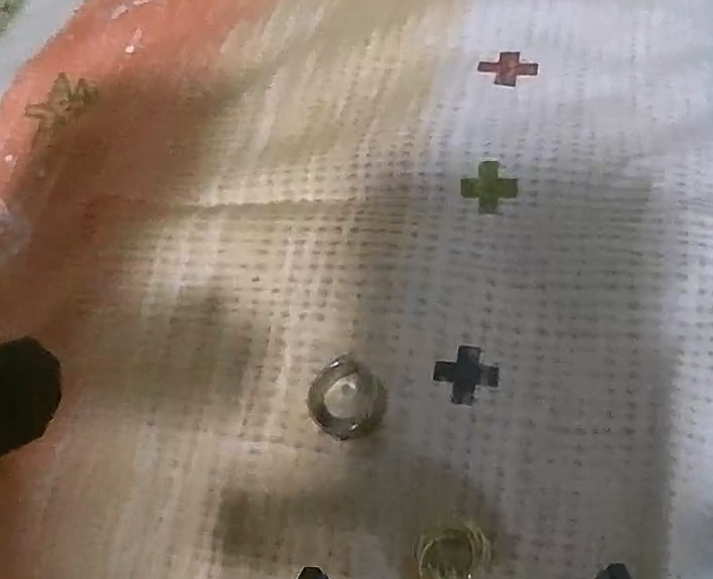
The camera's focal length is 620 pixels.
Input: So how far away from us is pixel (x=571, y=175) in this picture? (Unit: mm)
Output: About 169 mm.
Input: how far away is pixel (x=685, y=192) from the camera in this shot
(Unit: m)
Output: About 0.158 m.
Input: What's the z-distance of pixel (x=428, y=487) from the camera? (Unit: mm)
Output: About 138 mm.
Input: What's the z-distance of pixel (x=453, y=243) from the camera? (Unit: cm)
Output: About 16.7 cm.
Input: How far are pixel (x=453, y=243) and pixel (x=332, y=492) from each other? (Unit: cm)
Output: About 7.3 cm.
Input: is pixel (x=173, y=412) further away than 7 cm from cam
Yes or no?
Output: Yes.
